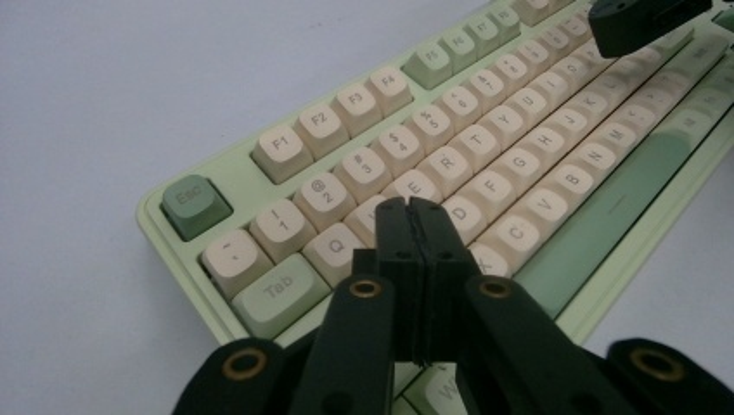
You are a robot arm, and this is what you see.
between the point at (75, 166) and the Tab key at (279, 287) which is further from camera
the point at (75, 166)

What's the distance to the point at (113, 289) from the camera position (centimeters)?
15.0 cm

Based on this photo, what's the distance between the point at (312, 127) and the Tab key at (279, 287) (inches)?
2.6 in

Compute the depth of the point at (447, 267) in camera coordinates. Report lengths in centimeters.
7.4 cm

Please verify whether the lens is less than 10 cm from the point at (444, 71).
no

